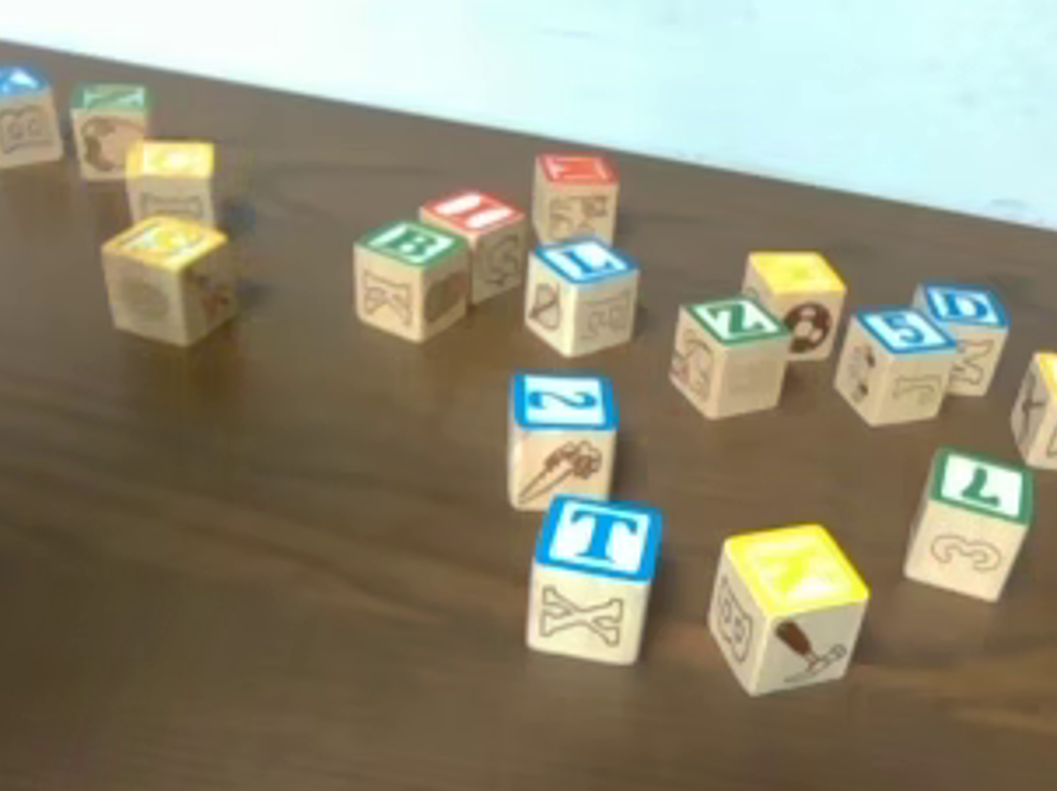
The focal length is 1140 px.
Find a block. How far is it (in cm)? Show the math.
Position in the image: (785, 593)
Endpoints: (713, 622), (867, 591)
Apparent size = sqrt((867 - 713)^2 + (622 - 591)^2) = 157 px
Real size ≈ 4.2 cm
Distance = focal length * real size / apparent size = 1140 * 4.2 / 157 = 30.5 cm
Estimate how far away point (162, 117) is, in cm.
52.7
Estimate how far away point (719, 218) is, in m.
0.525
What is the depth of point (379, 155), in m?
0.525
